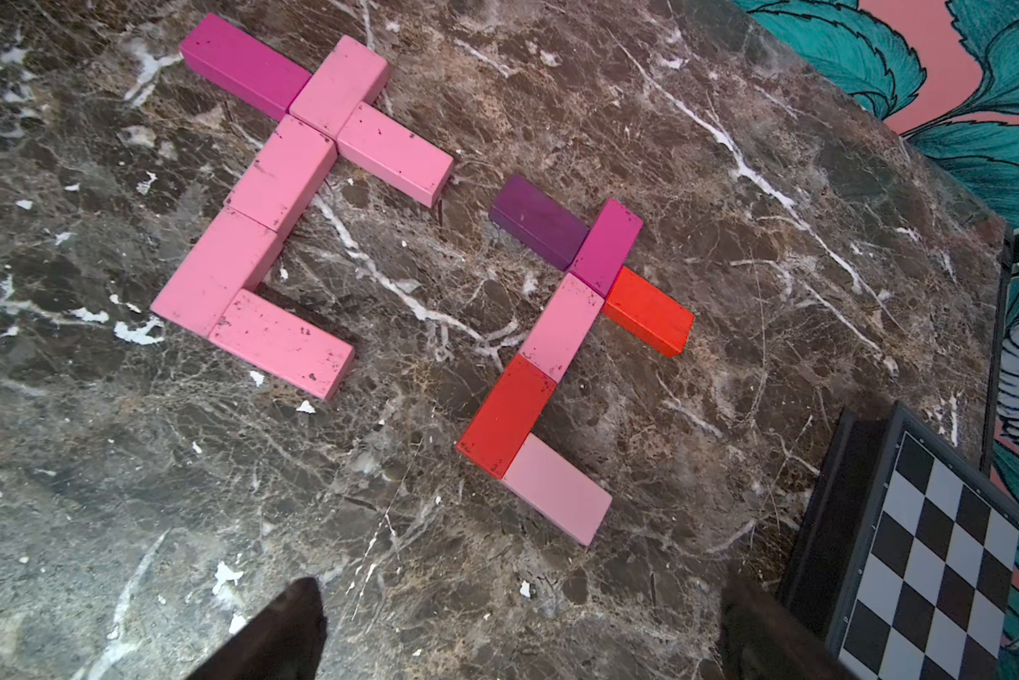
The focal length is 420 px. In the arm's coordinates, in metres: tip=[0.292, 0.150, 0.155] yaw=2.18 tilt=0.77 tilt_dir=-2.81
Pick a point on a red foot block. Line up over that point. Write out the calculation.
Red foot block: at (509, 412)
Where the gripper would land: (452, 530)
Gap right in the image ≈ 0.027 m
Gap up in the image ≈ 0.059 m
Image right, in the arm's axes = (cos(yaw), sin(yaw)) = (cos(2.18), sin(2.18)) = (-0.572, 0.820)
Image up, in the arm's axes = (-sin(yaw), cos(yaw)) = (-0.820, -0.572)
Move = gap right × image right + gap up × image up = 0.027 × (-0.572, 0.820) + 0.059 × (-0.820, -0.572) = (-0.064, -0.012) m
Goal = tip + move = (0.292, 0.150) + (-0.064, -0.012) = (0.228, 0.138) m
Distance to move = √((-0.064)² + (-0.012)²) = 0.065 m
Lined up to begin with (within 0.02 m)? 0.065 ≥ 0.02, so no
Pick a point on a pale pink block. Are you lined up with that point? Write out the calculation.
Pale pink block: at (551, 485)
Where the gripper would land: (452, 530)
Gap right in the image ≈ 0.053 m
Gap up in the image ≈ 0.023 m
Image right, in the arm's axes = (cos(yaw), sin(yaw)) = (cos(2.18), sin(2.18)) = (-0.572, 0.820)
Image up, in the arm's axes = (-sin(yaw), cos(yaw)) = (-0.820, -0.572)
Move = gap right × image right + gap up × image up = 0.053 × (-0.572, 0.820) + 0.023 × (-0.820, -0.572) = (-0.049, 0.030) m
Goal = tip + move = (0.292, 0.150) + (-0.049, 0.030) = (0.243, 0.180) m
Distance to move = √((-0.049)² + 0.030²) = 0.057 m
Lined up (within 0.02 m)? 0.057 ≥ 0.02, so no
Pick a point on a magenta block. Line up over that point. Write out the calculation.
Magenta block: at (228, 58)
Where the gripper would land: (452, 530)
Gap right in the image ≈ -0.139 m
Gap up in the image ≈ 0.231 m
Image right, in the arm's axes = (cos(yaw), sin(yaw)) = (cos(2.18), sin(2.18)) = (-0.572, 0.820)
Image up, in the arm's axes = (-sin(yaw), cos(yaw)) = (-0.820, -0.572)
Move = gap right × image right + gap up × image up = -0.139 × (-0.572, 0.820) + 0.231 × (-0.820, -0.572) = (-0.110, -0.246) m
Goal = tip + move = (0.292, 0.150) + (-0.110, -0.246) = (0.182, -0.096) m
Distance to move = √((-0.110)² + (-0.246)²) = 0.269 m
Lined up to begin with (within 0.02 m)? 0.269 ≥ 0.02, so no
